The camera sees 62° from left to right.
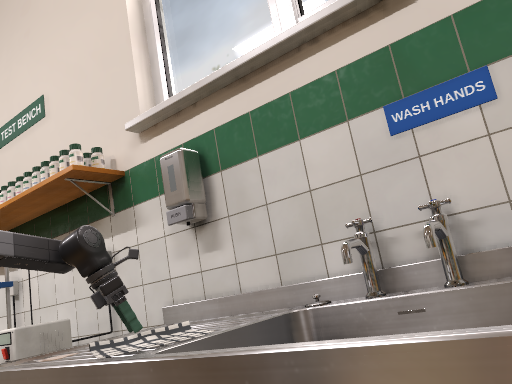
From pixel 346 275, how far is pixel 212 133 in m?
0.642

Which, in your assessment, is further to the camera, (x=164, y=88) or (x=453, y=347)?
(x=164, y=88)

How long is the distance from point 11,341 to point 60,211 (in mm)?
767

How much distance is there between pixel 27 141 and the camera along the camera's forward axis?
7.116ft

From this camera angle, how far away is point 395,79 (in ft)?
3.455

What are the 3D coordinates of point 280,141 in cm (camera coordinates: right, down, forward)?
(7.2, -14.8, 124.4)

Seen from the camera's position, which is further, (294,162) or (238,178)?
(238,178)

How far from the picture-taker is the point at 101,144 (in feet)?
5.842

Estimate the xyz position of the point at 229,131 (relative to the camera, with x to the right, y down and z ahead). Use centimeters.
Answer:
(-8.5, -19.4, 136.4)

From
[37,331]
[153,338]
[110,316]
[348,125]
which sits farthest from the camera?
[110,316]

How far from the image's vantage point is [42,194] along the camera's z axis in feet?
5.619

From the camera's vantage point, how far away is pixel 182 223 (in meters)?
1.386

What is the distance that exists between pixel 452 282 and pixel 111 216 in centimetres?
128.8

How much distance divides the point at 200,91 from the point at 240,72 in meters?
0.159

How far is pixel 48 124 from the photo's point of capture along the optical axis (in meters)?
2.054

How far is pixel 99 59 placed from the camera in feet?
6.017

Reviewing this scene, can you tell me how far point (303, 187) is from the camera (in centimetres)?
118.7

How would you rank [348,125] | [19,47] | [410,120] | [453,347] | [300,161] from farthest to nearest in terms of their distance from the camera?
1. [19,47]
2. [300,161]
3. [348,125]
4. [410,120]
5. [453,347]

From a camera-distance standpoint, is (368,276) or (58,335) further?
(58,335)

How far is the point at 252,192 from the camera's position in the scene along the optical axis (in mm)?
1292

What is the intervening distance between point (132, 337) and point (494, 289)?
0.769 metres

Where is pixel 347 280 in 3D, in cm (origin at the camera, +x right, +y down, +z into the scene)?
(23.2, 22.4, 107.7)

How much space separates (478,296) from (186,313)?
2.954 feet
